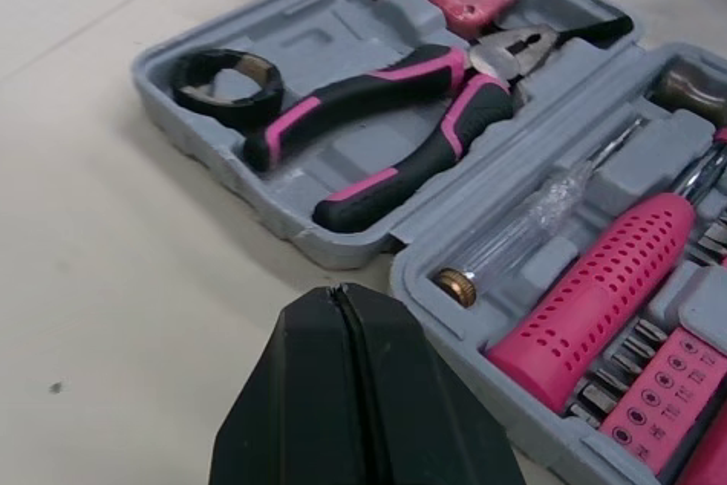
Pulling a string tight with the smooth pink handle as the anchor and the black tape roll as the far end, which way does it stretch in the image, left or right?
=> Left.
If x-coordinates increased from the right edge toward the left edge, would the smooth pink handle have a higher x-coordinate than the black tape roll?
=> No.
